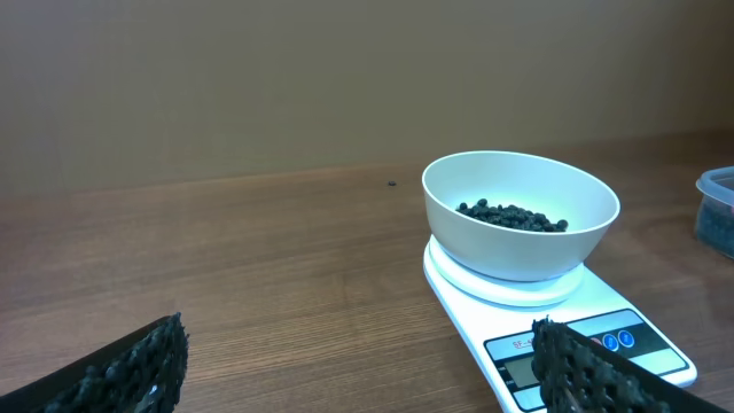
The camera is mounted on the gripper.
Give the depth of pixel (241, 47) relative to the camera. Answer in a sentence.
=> The camera is separated from pixel (241, 47) by 509 mm.
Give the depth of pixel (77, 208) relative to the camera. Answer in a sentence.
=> The camera is separated from pixel (77, 208) by 503 mm.
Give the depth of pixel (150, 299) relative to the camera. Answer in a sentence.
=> The camera is separated from pixel (150, 299) by 349 mm.
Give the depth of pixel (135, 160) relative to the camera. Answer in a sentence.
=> The camera is separated from pixel (135, 160) by 548 mm.
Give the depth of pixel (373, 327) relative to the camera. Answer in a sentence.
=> The camera is separated from pixel (373, 327) by 321 mm.
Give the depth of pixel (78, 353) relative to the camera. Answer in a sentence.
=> The camera is separated from pixel (78, 353) by 295 mm.
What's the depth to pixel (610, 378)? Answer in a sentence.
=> Pixel (610, 378) lies at roughly 70 mm from the camera.
